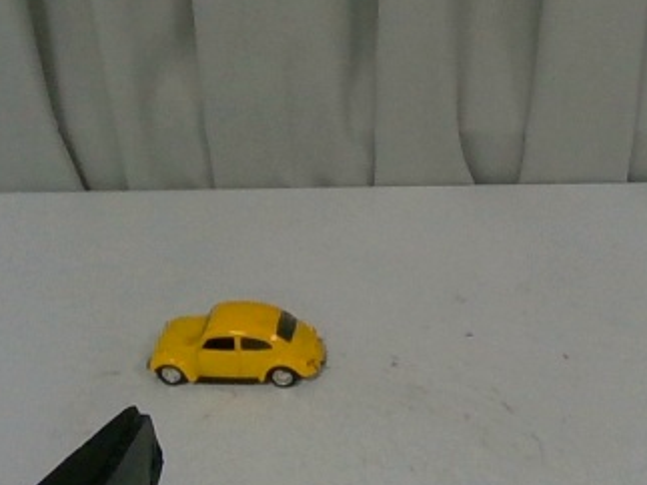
What's the sideways correction so the jaws line up with the toy @ (247, 339), in inches? Number only. Count right as positive.

-3.4

